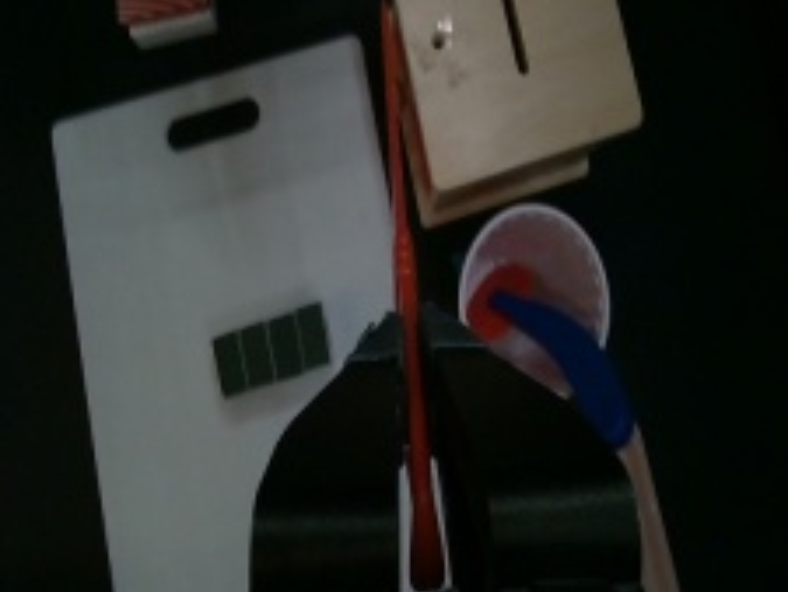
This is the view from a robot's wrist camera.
At full length, the sushi roll seen at column 274, row 355 measures close to 9 cm.
The actual distance between the white cutting board seen at column 145, row 527 and the sushi roll seen at column 274, row 355 is close to 15 cm.
